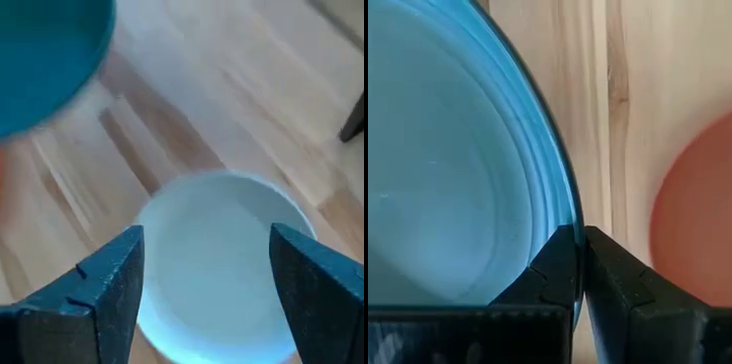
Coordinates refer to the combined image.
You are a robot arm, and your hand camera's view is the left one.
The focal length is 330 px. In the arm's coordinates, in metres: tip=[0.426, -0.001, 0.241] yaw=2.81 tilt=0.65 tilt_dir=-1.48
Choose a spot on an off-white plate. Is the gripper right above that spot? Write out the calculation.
Off-white plate: pixel (217, 264)
Where the gripper would land: (258, 252)
Error right in the image ≈ -0.042 m
Error up in the image ≈ -0.012 m
Image right, in the arm's axes = (cos(yaw), sin(yaw)) = (cos(2.81), sin(2.81)) = (-0.946, 0.326)
Image up, in the arm's axes = (-sin(yaw), cos(yaw)) = (-0.326, -0.946)
Move = error right × image right + error up × image up = -0.042 × (-0.946, 0.326) + (-0.012) × (-0.326, -0.946) = (0.044, -0.002) m
New position = tip + move = (0.426, -0.001) + (0.044, -0.002) = (0.470, -0.003) m
Distance to move = √(0.044² + (-0.002)²) = 0.044 m
Lined up (within 0.02 m)? 0.044 ≥ 0.02, so no
